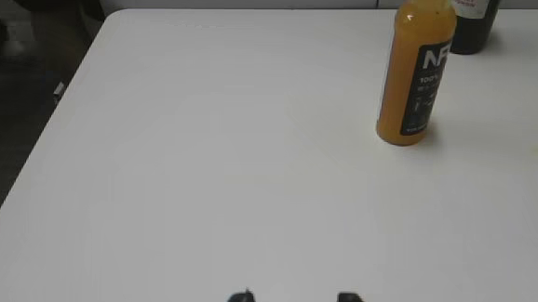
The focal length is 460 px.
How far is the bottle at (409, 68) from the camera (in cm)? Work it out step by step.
Real size ≈ 4.2 cm
Edges: (389, 65), (441, 74)
Size in pixels = √((441 − 389)² + (74 − 65)²) = 53 px
Distance = focal length × real size / size in pixels = 460 × 4.2 / 53 = 36.5 cm
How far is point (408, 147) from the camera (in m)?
0.429
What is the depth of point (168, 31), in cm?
59.0
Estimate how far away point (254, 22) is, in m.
0.591
